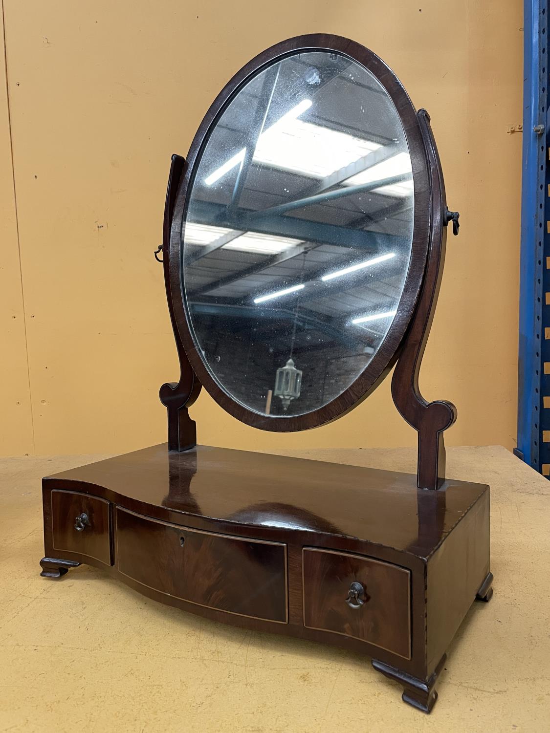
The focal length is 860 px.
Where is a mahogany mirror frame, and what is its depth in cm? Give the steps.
Pixel: (409, 301)
Opposite edges: (314, 33), (332, 419)
Apparent size = √((332 − 314)² + (419 − 33)²) = 386 px
Physical size ≈ 36.9 cm
Depth = focal length × physical size ÷ apparent size = 860 × 36.9 ÷ 386 = 82.2 cm
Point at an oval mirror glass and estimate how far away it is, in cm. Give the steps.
Pixel: (298, 232)
Opposite edges: (272, 414), (325, 53)
Apparent size = √((325 − 272)² + (414 − 53)²) = 365 px
Physical size ≈ 37.2 cm
Depth = focal length × physical size ÷ apparent size = 860 × 37.2 ÷ 365 = 87.6 cm
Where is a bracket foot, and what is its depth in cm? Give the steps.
Pixel: (413, 684)
Opposite edges: (372, 663), (436, 696)
Apparent size = √((436 − 372)² + (696 − 663)²) = 72 px
Physical size ≈ 5.9 cm
Depth = focal length × physical size ÷ apparent size = 860 × 5.9 ÷ 72 = 70.5 cm
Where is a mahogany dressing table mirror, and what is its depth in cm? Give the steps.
Pixel: (297, 357)
Opposite edges: (287, 630), (318, 34)
Apparent size = √((318 − 287)² + (630 − 34)²) = 597 px
Physical size ≈ 58.5 cm
Depth = focal length × physical size ÷ apparent size = 860 × 58.5 ÷ 597 = 84.3 cm
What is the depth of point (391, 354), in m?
0.816
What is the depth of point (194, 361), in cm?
94.6
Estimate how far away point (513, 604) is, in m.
0.848
